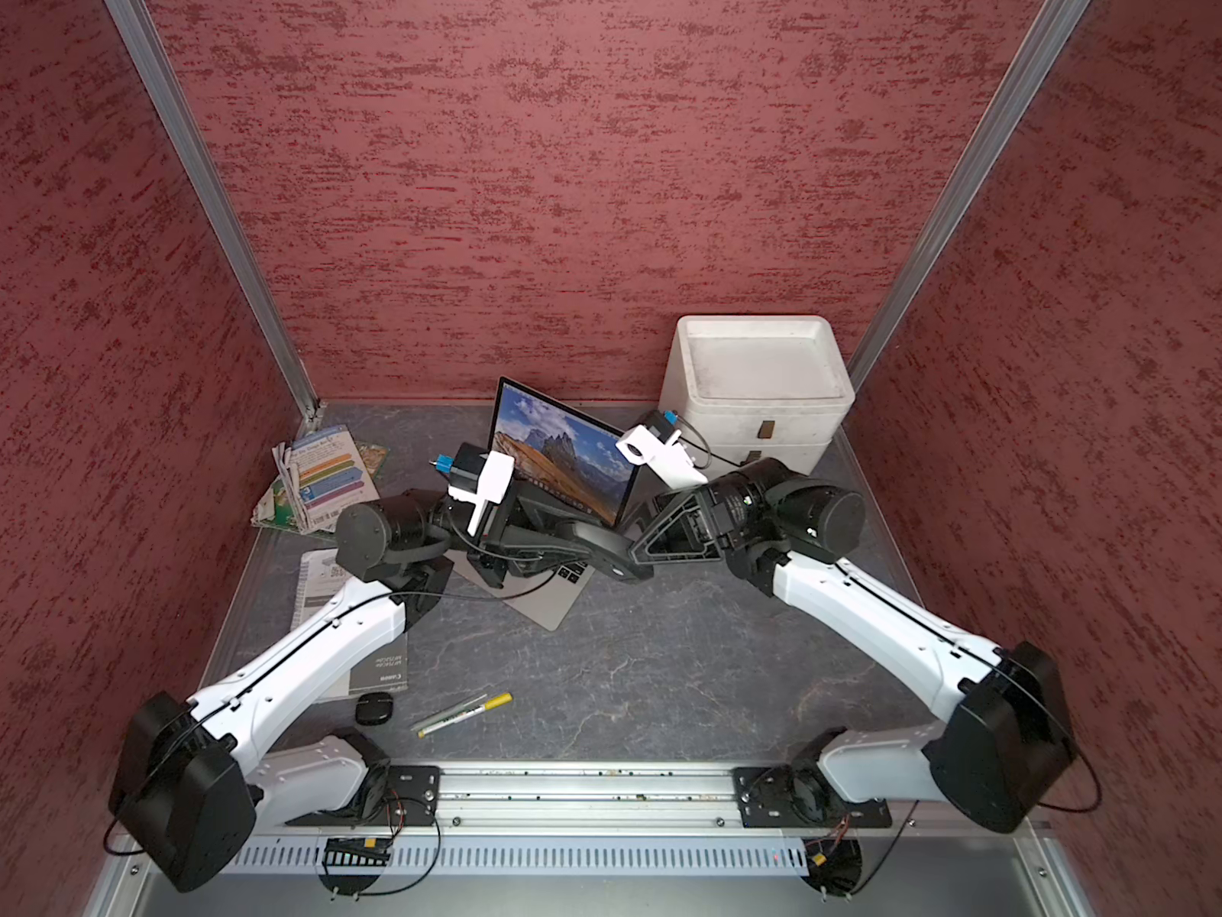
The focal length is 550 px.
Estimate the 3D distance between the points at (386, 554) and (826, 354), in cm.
84.5
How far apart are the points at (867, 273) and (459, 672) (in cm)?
100.9
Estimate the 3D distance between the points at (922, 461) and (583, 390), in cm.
66.4
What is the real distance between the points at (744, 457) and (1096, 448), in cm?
44.6
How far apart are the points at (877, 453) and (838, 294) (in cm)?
33.5
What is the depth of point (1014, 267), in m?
0.81
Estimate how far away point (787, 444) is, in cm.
95.5
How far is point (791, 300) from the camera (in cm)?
106.7
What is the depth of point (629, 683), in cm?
85.1
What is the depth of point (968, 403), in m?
0.89
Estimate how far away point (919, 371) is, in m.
1.01
